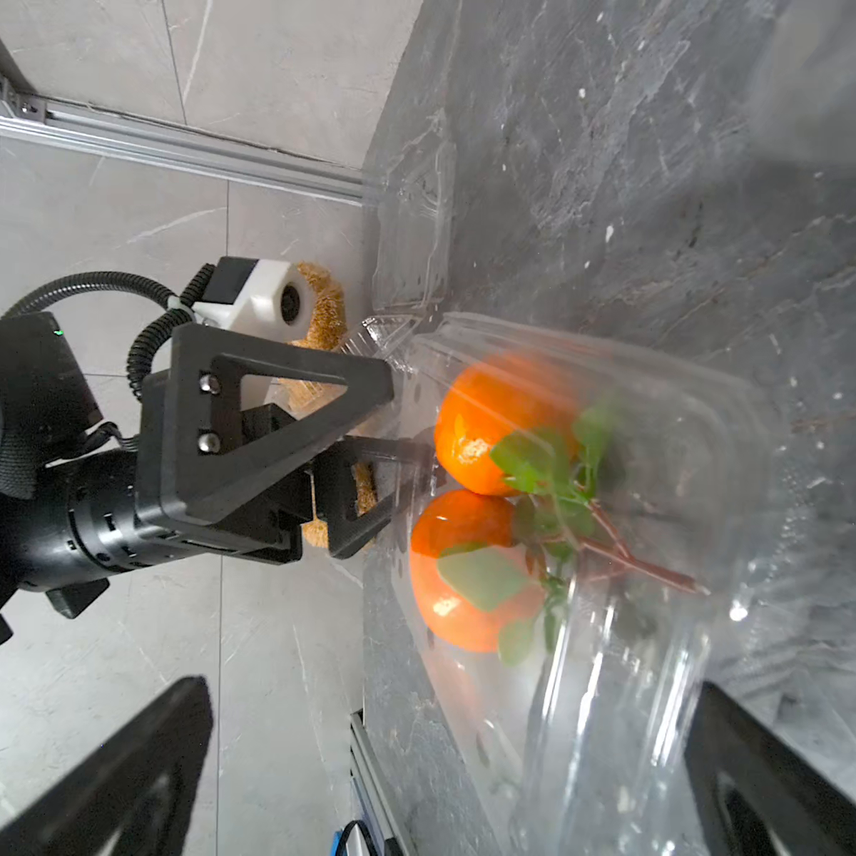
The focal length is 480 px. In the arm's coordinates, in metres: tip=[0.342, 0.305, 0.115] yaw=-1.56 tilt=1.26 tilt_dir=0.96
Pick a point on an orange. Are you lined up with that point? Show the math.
Orange: at (454, 512)
Going straight down, the gripper lands at: (793, 647)
Offset right in the picture: about -0.092 m
Offset up in the picture: about 0.032 m
Picture right, in the arm's axes = (cos(yaw), sin(yaw)) = (cos(-1.56), sin(-1.56)) = (0.011, -1.000)
Picture up, in the arm's axes = (-sin(yaw), cos(yaw)) = (1.000, 0.011)
Move = offset right * picture right + offset up * picture up = -0.092 * (0.011, -1.000) + 0.032 * (1.000, 0.011) = (0.031, 0.092) m
Goal = tip + move = (0.342, 0.305) + (0.031, 0.092) = (0.373, 0.397) m
Length of the move = sqrt(0.031^2 + 0.092^2) = 0.097 m
Lined up (within 0.02 m)? 0.097 >= 0.02, so no
